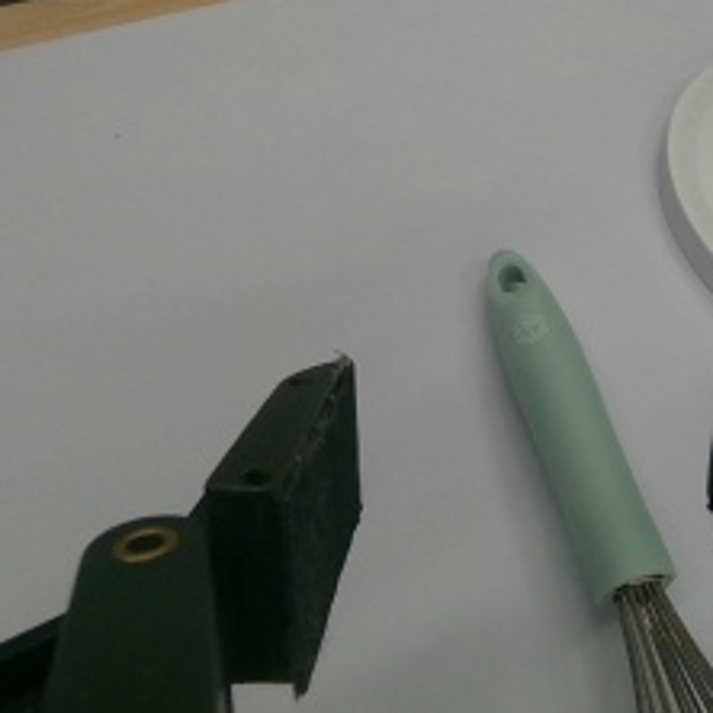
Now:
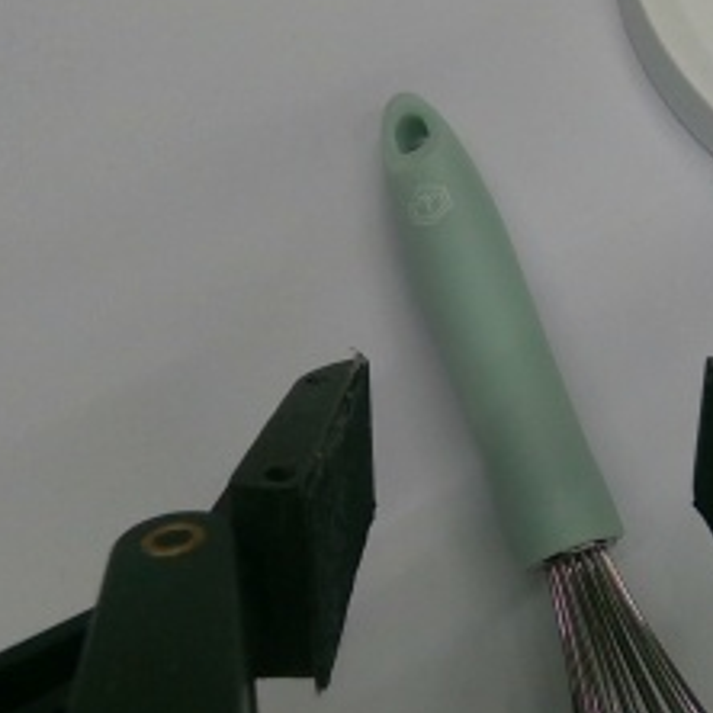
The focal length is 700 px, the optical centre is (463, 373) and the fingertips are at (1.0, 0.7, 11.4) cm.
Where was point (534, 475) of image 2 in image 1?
[605, 524]
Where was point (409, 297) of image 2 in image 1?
[501, 400]
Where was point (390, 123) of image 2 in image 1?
[494, 270]
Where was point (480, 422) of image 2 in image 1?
[561, 490]
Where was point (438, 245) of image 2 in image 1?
[536, 360]
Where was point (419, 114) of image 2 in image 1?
[518, 265]
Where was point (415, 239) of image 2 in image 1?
[517, 356]
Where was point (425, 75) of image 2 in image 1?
[517, 240]
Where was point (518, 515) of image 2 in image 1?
[589, 556]
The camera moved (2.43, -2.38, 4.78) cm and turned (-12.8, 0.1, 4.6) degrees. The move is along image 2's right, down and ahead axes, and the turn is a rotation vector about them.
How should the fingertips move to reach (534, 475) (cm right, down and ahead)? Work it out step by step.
Match in image 1: (605, 524)
Lens distortion: small
With the camera's turn undone = (605, 524) rotated by (12.8, -0.1, -4.6) degrees = (606, 354)
Disparity in y = 354 − 475 = -121 px
Pixels from centre = 354 − 373 = -19 px
Depth = (focal length × move down − pixels from centre × move ahead) / disparity = (700 × (-2.38) − (-19) × 4.78) / (-121) = (-1666 − (-90.82)) / (-121) = -1575.18 / (-121) = 13.0 cm
Right of the camera = (x − centre x) × depth / focal length = (534 − 463) × 13.0 / 700 = 1.3 cm
Down from the camera = (y − centre y) × depth / focal length = (475 − 373) × 13.0 / 700 = 1.9 cm
From the fingertips = (right, down, depth) − fingertips = (1.3, 1.9, 13.0) − (1.0, 0.7, 11.4) = (0.3, 1.2, 1.6) cm
Between the fingers? maybe
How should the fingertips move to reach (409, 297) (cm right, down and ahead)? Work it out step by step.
Match in image 1: (501, 400)
Lens distortion: small
With the camera's turn undone = (501, 400) rotated by (12.8, -0.1, -4.6) degrees = (496, 239)
Disparity in x = 496 − 409 = 87 px
Pixels from centre = 496 − 463 = 33 px
Depth = (focal length × move right − pixels from centre × move ahead) / disparity = (700 × 2.43 − 33 × 4.78) / 87 = (1701 − 157.74) / 87 = 1543.26 / 87 = 17.7 cm
Right of the camera = (x − centre x) × depth / focal length = (409 − 463) × 17.7 / 700 = -1.4 cm
Down from the camera = (y − centre y) × depth / focal length = (297 − 373) × 17.7 / 700 = -1.9 cm
From the fingertips = (right, down, depth) − fingertips = (-1.4, -1.9, 17.7) − (1.0, 0.7, 11.4) = (-2.4, -2.6, 6.3) cm
Between the fingers? no
